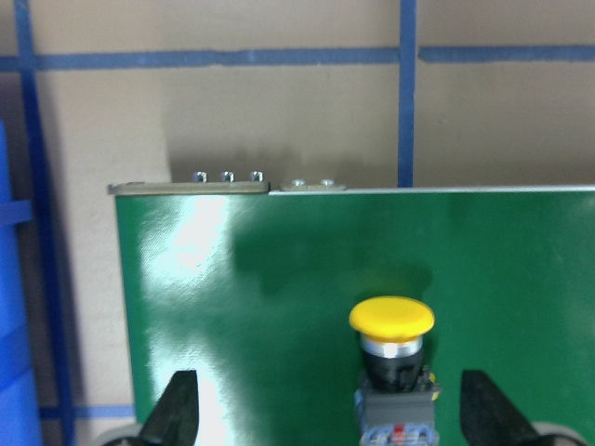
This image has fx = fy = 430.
<question>In order to align with the yellow button, should the arm translate left or right?</question>
<answer>right</answer>
<question>how far forward along the tool axis is the yellow button relative to the finger tips
Answer in m.</question>
<answer>0.060</answer>
